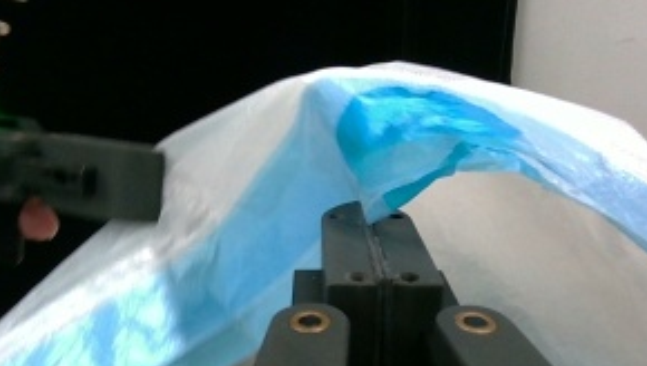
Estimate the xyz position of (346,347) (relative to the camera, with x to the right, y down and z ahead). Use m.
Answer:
(0.003, 0.022, 0.064)

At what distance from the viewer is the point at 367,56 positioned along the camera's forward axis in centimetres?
158.8

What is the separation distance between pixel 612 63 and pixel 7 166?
180.8cm

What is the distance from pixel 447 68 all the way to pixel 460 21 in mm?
141

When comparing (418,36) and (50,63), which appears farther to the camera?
(418,36)

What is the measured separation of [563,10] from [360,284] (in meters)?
1.858

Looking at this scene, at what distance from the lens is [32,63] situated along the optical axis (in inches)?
40.27

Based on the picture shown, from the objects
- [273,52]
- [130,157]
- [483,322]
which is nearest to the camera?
[483,322]

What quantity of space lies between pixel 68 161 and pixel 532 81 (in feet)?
6.170

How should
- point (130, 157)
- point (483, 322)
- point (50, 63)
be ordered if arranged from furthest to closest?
point (50, 63) > point (130, 157) > point (483, 322)

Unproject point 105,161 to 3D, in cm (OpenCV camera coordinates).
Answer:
(-6.4, -0.6, 14.4)

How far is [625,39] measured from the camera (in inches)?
60.73

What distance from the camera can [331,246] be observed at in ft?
0.300

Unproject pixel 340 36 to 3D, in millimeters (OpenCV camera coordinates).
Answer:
(50, -437, 1492)

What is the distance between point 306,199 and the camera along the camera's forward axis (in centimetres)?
11.7

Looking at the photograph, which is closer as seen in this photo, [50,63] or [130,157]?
[130,157]

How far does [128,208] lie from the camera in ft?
0.473

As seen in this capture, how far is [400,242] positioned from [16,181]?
4.60 inches

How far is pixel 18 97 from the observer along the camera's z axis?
103.4 cm

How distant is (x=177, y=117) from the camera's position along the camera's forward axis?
1.265m

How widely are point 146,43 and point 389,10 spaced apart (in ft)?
2.459

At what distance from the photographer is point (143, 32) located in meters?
1.134

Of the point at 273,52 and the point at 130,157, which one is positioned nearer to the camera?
the point at 130,157
